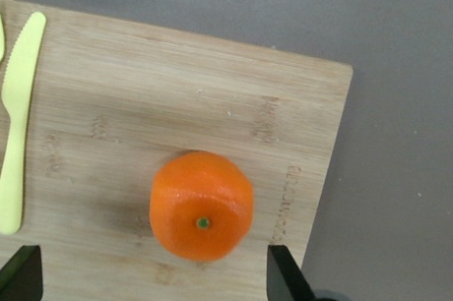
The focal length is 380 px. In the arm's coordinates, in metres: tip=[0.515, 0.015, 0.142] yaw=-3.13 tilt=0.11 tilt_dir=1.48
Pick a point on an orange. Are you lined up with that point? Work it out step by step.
Orange: pixel (201, 196)
Going straight down, the gripper lands at: (166, 169)
Offset right in the image ≈ 0.023 m
Offset up in the image ≈ -0.009 m
Image right, in the arm's axes = (cos(yaw), sin(yaw)) = (cos(-3.13), sin(-3.13)) = (-1.000, -0.012)
Image up, in the arm's axes = (-sin(yaw), cos(yaw)) = (0.012, -1.000)
Move = offset right * image right + offset up * image up = 0.023 * (-1.000, -0.012) + (-0.009) * (0.012, -1.000) = (-0.023, 0.009) m
Goal = tip + move = (0.515, 0.015) + (-0.023, 0.009) = (0.492, 0.024) m
Distance to move = sqrt((-0.023)^2 + 0.009^2) = 0.025 m
Lined up (within 0.02 m)? 0.025 >= 0.02, so no
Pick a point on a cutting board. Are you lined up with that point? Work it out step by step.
Cutting board: pixel (131, 94)
Going straight down, the gripper lands at: (166, 169)
Offset right in the image ≈ -0.026 m
Offset up in the image ≈ 0.048 m
Image right, in the arm's axes = (cos(yaw), sin(yaw)) = (cos(-3.13), sin(-3.13)) = (-1.000, -0.012)
Image up, in the arm's axes = (-sin(yaw), cos(yaw)) = (0.012, -1.000)
Move = offset right * image right + offset up * image up = -0.026 * (-1.000, -0.012) + 0.048 * (0.012, -1.000) = (0.027, -0.048) m
Goal = tip + move = (0.515, 0.015) + (0.027, -0.048) = (0.542, -0.033) m
Distance to move = sqrt(0.027^2 + (-0.048)^2) = 0.055 m
Lined up (within 0.02 m)? 0.055 >= 0.02, so no
